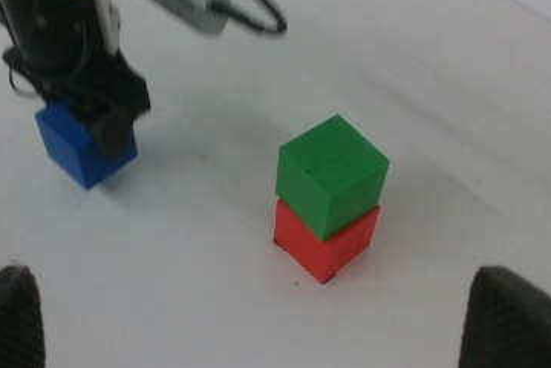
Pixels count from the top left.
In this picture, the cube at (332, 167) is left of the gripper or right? Hmm, right.
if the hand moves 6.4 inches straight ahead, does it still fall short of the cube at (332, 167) yes
